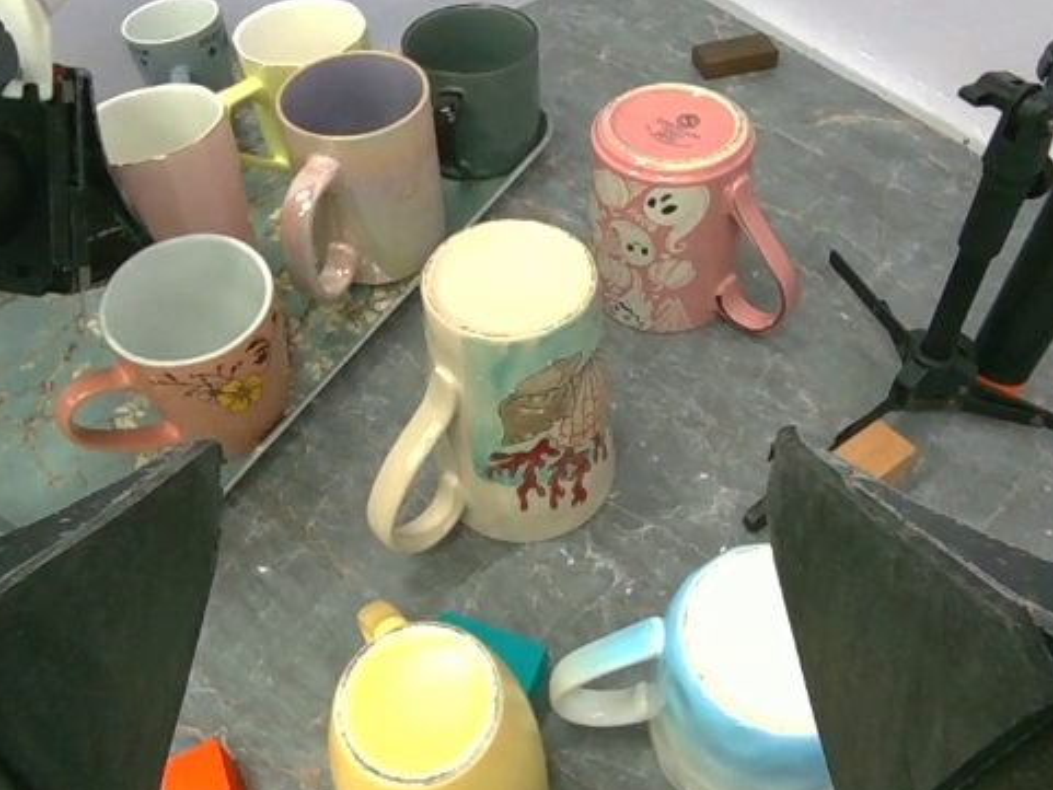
Q1. From the camera's view, would pushing the pink patterned mug at 673,134 on its left side make it slide toward the yellow mug at 434,729?
A1. no

Q2. If a point cloud filter discards everything beyond a cutoff distance, which of the pink patterned mug at 673,134 or the blue mug at 723,707 could survive while the other is cut?
A2. the blue mug

Q3. Once the picture is rotated 180 degrees, which would have the larger top-origin y pixel value, the tall cream mug at 511,423 or the blue mug at 723,707?
A3. the tall cream mug

Q4. Turn the image a quarter turn anticlockwise: which of the pink patterned mug at 673,134 or the tall cream mug at 511,423 is then nearer the left-hand edge?
A4. the pink patterned mug

Q5. Suppose a cable pulls the yellow mug at 434,729 and the pink patterned mug at 673,134 toward the lens at the same speed. Does the yellow mug at 434,729 arrive first?
A5. yes

Q6. Which direction, left or right in the image, do you nudge the blue mug at 723,707 to move it nearer the tall cream mug at 511,423?
A6. left

